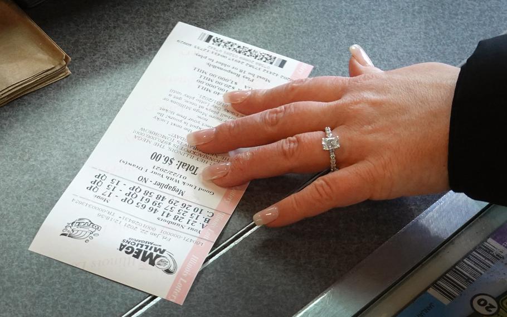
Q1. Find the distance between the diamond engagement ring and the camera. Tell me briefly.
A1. The camera sees the diamond engagement ring at a depth of 37.0 cm.

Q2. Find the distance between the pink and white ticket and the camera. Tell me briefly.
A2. The camera sees the pink and white ticket at a depth of 37.7 cm.

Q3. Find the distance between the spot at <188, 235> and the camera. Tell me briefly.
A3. The camera sees the spot at <188, 235> at a depth of 36.1 cm.

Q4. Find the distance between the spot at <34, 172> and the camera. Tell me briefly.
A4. The camera sees the spot at <34, 172> at a depth of 37.4 cm.

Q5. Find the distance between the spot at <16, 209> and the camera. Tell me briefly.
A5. The camera sees the spot at <16, 209> at a depth of 36.4 cm.

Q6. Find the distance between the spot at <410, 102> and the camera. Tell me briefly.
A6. The camera sees the spot at <410, 102> at a depth of 37.3 cm.

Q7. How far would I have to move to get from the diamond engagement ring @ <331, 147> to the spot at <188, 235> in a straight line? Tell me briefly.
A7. The distance separating the diamond engagement ring @ <331, 147> and the spot at <188, 235> is roughly 8.3 cm.

